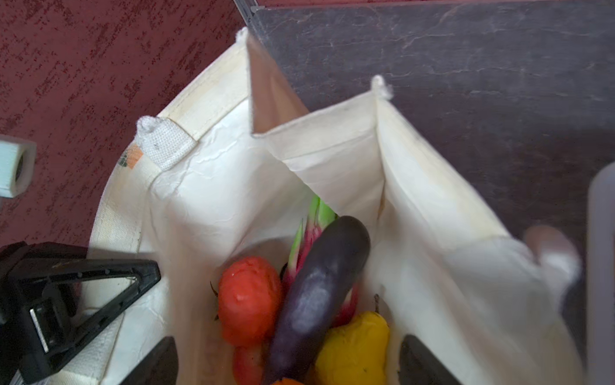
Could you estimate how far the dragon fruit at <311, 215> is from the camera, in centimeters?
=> 32.3 cm
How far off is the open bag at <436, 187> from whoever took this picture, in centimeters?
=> 13.8 cm
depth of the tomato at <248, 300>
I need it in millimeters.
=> 261 mm
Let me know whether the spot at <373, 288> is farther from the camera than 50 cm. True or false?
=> false
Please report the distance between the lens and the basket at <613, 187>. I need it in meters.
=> 0.243 m
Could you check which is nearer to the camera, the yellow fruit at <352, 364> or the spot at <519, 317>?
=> the spot at <519, 317>
